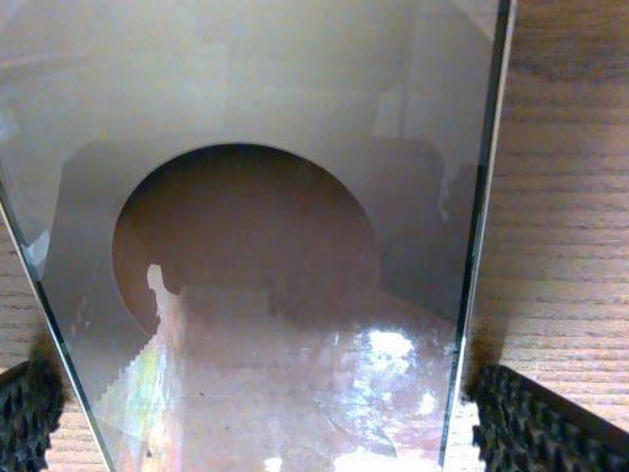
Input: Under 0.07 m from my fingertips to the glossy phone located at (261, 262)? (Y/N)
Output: Y
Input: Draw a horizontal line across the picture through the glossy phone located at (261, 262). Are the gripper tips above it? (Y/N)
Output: N
